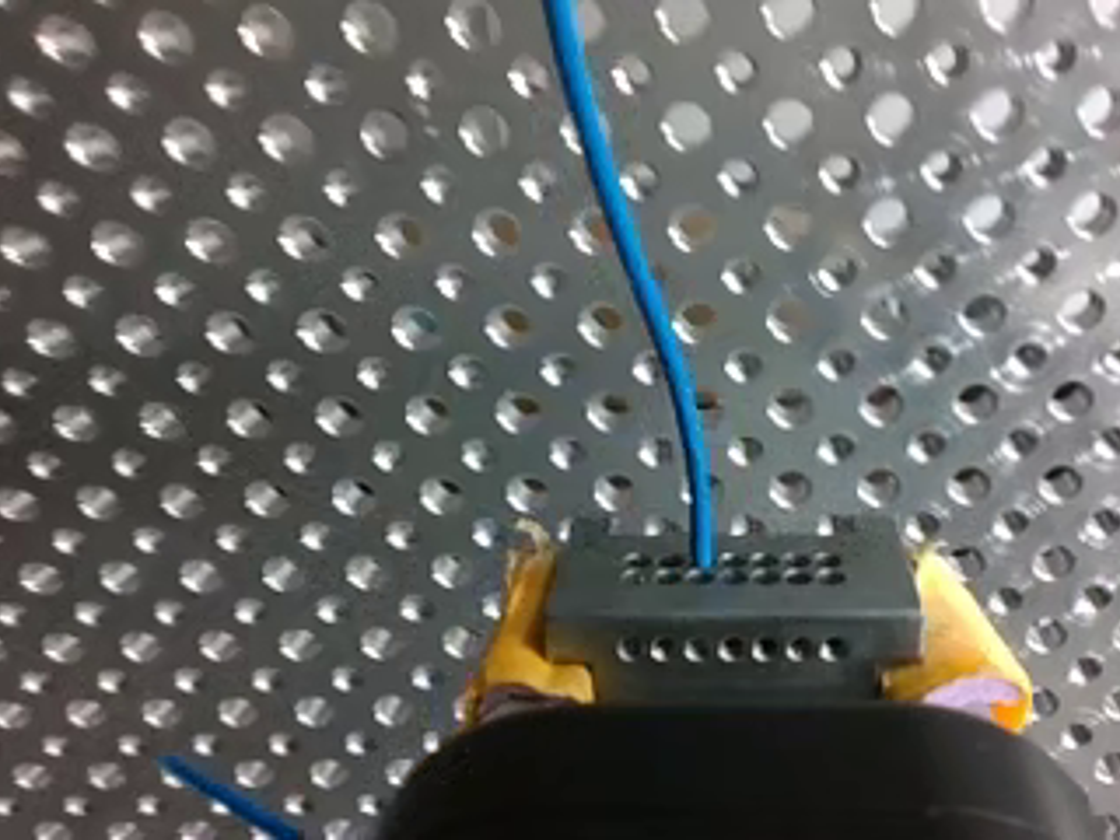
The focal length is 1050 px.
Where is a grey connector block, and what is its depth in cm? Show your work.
Location: (778, 628)
Edges: (547, 614), (918, 609)
Size in pixels = √((918 - 547)² + (614 - 609)²) = 371 px
Real size ≈ 4.0 cm
Distance = focal length · real size / size in pixels = 1050 · 4.0 / 371 = 11.3 cm
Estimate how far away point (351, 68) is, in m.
0.206
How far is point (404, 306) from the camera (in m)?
0.225
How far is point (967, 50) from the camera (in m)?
0.201
